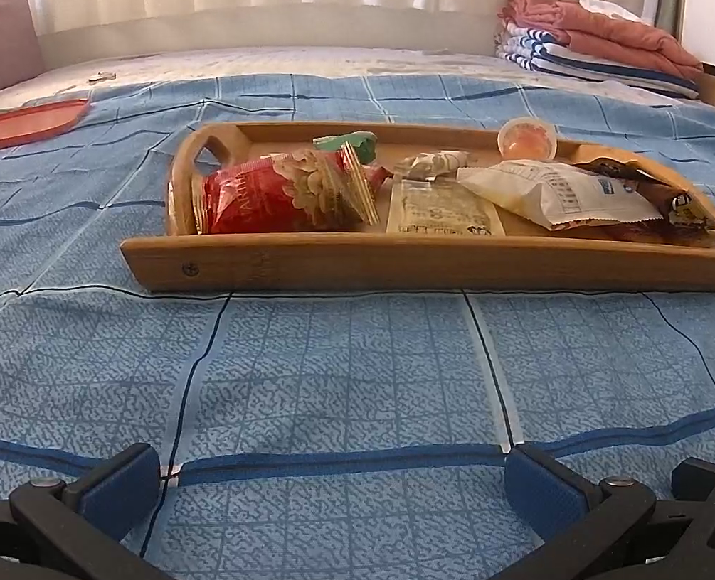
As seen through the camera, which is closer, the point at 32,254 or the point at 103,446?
the point at 103,446

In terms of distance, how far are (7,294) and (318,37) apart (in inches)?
60.82

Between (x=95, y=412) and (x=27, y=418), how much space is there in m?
0.025

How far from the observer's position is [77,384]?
0.555ft

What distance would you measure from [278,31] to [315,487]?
64.82 inches

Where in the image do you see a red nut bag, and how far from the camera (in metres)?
(282, 198), 0.248 metres

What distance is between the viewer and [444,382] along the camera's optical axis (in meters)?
0.186

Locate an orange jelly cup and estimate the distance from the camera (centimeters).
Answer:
[528,139], 38.7 centimeters

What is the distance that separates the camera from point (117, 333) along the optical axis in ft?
0.661

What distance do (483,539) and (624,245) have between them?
187mm

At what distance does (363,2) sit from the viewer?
1.481m

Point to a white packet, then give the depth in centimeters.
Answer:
(560, 191), 27.8 centimeters

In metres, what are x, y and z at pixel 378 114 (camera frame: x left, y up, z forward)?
(-0.026, 0.205, 0.597)

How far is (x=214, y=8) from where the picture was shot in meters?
1.453

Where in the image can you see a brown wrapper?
(674, 205)

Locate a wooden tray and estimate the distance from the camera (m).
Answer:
(439,269), 0.244 m

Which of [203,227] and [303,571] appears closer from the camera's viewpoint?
[303,571]

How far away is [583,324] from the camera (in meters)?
0.226

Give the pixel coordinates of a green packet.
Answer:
[365, 149]

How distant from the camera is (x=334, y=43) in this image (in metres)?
1.557

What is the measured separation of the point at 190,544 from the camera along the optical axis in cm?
12.1

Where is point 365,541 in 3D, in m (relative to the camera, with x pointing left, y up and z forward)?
(-0.002, -0.064, 0.125)

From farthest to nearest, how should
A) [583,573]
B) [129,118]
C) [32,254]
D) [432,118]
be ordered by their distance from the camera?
[432,118] → [129,118] → [32,254] → [583,573]
